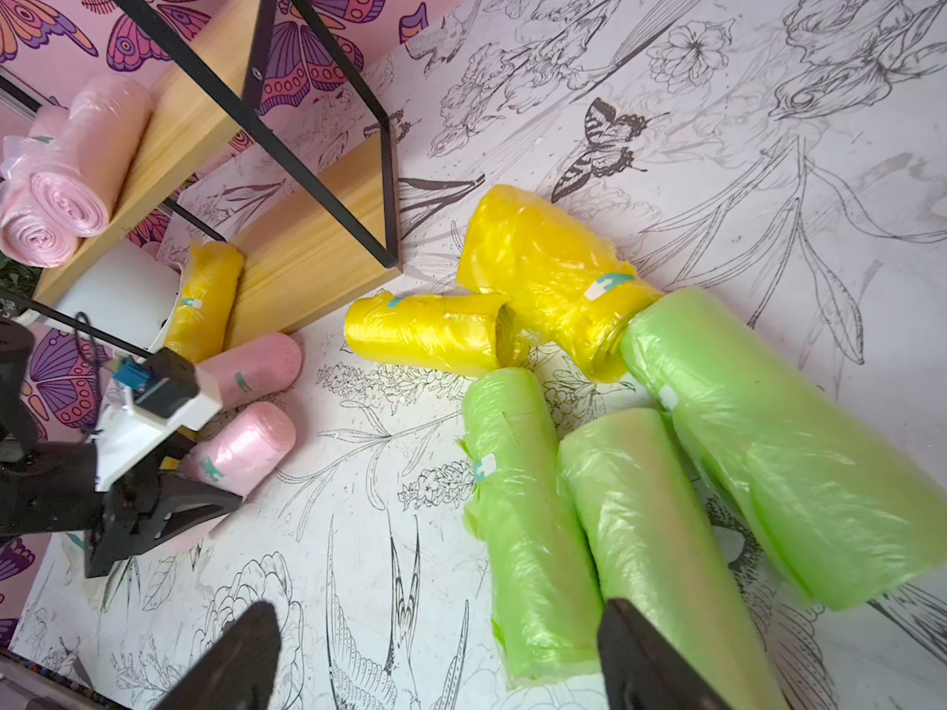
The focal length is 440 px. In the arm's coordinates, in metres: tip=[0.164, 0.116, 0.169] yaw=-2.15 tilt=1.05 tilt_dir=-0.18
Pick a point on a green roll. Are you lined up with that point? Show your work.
Green roll: pixel (851, 518)
Where the gripper would land if it went straight down: (627, 622)
Error right in the picture ≈ 0.091 m
Error up in the picture ≈ 0.033 m
Picture right, in the arm's axes = (cos(yaw), sin(yaw)) = (cos(-2.15), sin(-2.15)) = (-0.547, -0.837)
Picture up, in the arm's axes = (-sin(yaw), cos(yaw)) = (0.837, -0.547)
Move = error right × picture right + error up × picture up = 0.091 × (-0.547, -0.837) + 0.033 × (0.837, -0.547) = (-0.022, -0.094) m
New position = tip + move = (0.164, 0.116) + (-0.022, -0.094) = (0.142, 0.022) m
Distance to move = √((-0.022)² + (-0.094)²) = 0.097 m
Lined up (within 0.02 m)? 0.097 ≥ 0.02, so no
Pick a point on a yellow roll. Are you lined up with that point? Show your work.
Yellow roll: pixel (537, 258)
Where the gripper would land if it went straight down: (627, 622)
Error right in the picture ≈ -0.006 m
Error up in the picture ≈ 0.176 m
Picture right, in the arm's axes = (cos(yaw), sin(yaw)) = (cos(-2.15), sin(-2.15)) = (-0.547, -0.837)
Picture up, in the arm's axes = (-sin(yaw), cos(yaw)) = (0.837, -0.547)
Move = error right × picture right + error up × picture up = -0.006 × (-0.547, -0.837) + 0.176 × (0.837, -0.547) = (0.151, -0.091) m
New position = tip + move = (0.164, 0.116) + (0.151, -0.091) = (0.315, 0.025) m
Distance to move = √(0.151² + (-0.091)²) = 0.176 m
Lined up (within 0.02 m)? 0.176 ≥ 0.02, so no
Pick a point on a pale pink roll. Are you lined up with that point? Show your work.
Pale pink roll: pixel (82, 165)
Where the gripper would land if it went straight down: (627, 622)
Error right in the picture ≈ -0.272 m
Error up in the picture ≈ 0.264 m
Picture right, in the arm's axes = (cos(yaw), sin(yaw)) = (cos(-2.15), sin(-2.15)) = (-0.547, -0.837)
Picture up, in the arm's axes = (-sin(yaw), cos(yaw)) = (0.837, -0.547)
Move = error right × picture right + error up × picture up = -0.272 × (-0.547, -0.837) + 0.264 × (0.837, -0.547) = (0.370, 0.083) m
New position = tip + move = (0.164, 0.116) + (0.370, 0.083) = (0.534, 0.199) m
Distance to move = √(0.370² + 0.083²) = 0.379 m
Lined up (within 0.02 m)? 0.379 ≥ 0.02, so no
